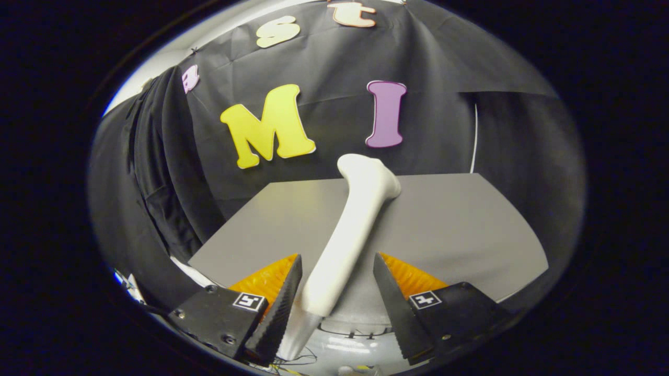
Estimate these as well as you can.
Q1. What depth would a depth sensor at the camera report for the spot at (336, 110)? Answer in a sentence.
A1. Seen from the camera, the spot at (336, 110) lies at a depth of 0.505 m.

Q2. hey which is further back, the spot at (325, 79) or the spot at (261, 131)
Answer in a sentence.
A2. Of the spot at (325, 79) and the spot at (261, 131), the one with the larger depth is the spot at (261, 131).

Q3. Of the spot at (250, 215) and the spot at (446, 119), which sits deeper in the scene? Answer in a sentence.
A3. Ranking the spot at (250, 215) and the spot at (446, 119) by depth, the farther comes out as the spot at (446, 119).

